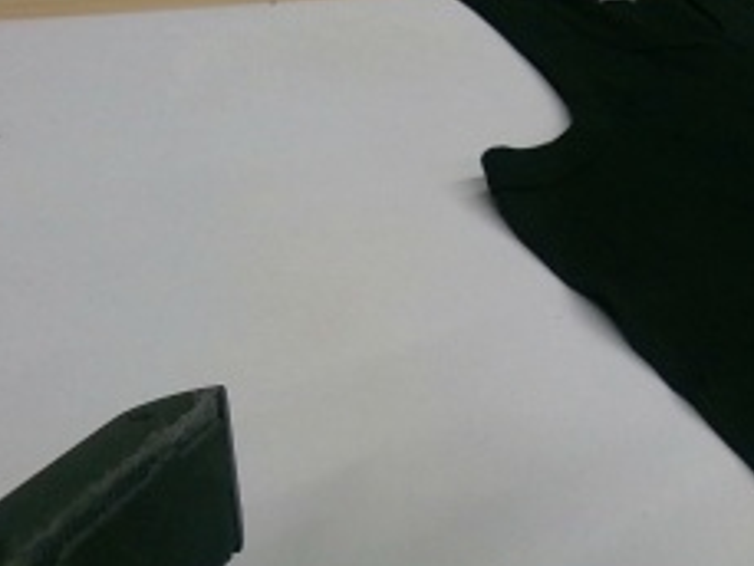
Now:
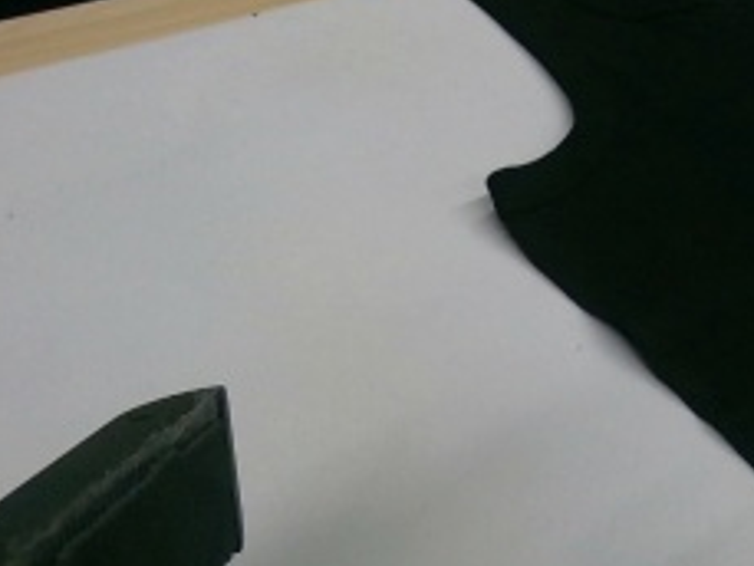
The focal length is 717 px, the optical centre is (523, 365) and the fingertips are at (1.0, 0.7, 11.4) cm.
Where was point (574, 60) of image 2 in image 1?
[576, 75]
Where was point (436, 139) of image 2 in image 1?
[434, 122]
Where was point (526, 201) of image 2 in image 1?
[519, 181]
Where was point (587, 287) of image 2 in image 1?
[572, 263]
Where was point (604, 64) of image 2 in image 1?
[604, 79]
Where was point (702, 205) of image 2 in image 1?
[691, 206]
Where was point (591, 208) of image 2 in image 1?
[581, 195]
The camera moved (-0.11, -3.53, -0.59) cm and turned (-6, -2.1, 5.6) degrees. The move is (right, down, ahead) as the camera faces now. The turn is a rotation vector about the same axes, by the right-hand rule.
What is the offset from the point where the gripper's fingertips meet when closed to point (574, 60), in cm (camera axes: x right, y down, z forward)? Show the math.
Same point in image 1: (576, 75)
Lens distortion: small
Without the rotation = (576, 75) rotated by (6, 2.1, -5.6) degrees = (572, -23)
Parallax in y = -23 - 60 = -83 px
Pixels from centre = -23 - 365 = -388 px
Depth = (focal length * move down - pixels from centre * move ahead) / parallax = (717 * (-3.53) - (-388) * (-0.59)) / (-83) = (-2531.01 - 228.92) / (-83) = -2759.93 / (-83) = 33.3 cm
Right of the camera = (x - centre x) * depth / focal length = (574 - 523) * 33.3 / 717 = 2.4 cm
Down from the camera = (y - centre y) * depth / focal length = (60 - 365) * 33.3 / 717 = -14.2 cm
Offset = (right, down, depth) - fingertips = (2.4, -14.2, 33.3) - (1.0, 0.7, 11.4) = (1.4, -14.9, 21.9) cm
Between the fingers? no
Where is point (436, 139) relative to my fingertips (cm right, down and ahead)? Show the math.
Same point in image 1: (434, 122)
Lens distortion: small
Without the rotation = (434, 122) rotated by (6, 2.1, -5.6) degrees = (430, 45)
Parallax in y = 45 - 139 = -94 px
Pixels from centre = 45 - 365 = -320 px
Depth = (focal length * move down - pixels from centre * move ahead) / parallax = (717 * (-3.53) - (-320) * (-0.59)) / (-94) = (-2531.01 - 188.8) / (-94) = -2719.81 / (-94) = 28.9 cm
Right of the camera = (x - centre x) * depth / focal length = (436 - 523) * 28.9 / 717 = -3.5 cm
Down from the camera = (y - centre y) * depth / focal length = (139 - 365) * 28.9 / 717 = -9.1 cm
Offset = (right, down, depth) - fingertips = (-3.5, -9.1, 28.9) - (1.0, 0.7, 11.4) = (-4.5, -9.8, 17.5) cm
Between the fingers? no
